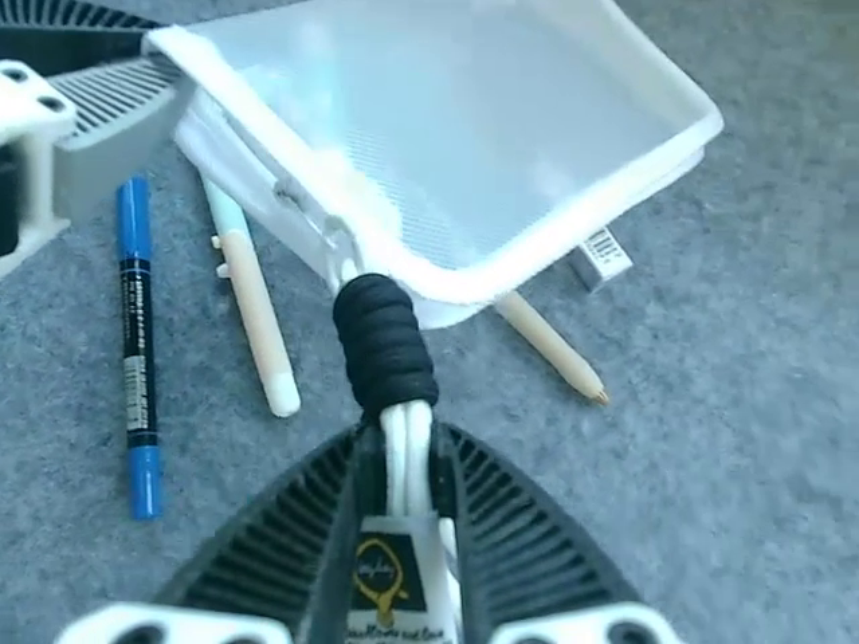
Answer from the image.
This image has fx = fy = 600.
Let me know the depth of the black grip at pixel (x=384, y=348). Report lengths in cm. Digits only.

12.6

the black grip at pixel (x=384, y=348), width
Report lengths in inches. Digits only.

0.7

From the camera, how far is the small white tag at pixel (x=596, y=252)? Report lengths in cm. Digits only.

25.2

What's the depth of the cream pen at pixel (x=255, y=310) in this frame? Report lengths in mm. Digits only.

238

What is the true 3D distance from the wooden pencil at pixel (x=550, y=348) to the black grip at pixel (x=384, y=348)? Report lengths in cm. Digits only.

13.2

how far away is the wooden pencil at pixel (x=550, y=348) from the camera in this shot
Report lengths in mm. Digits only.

245

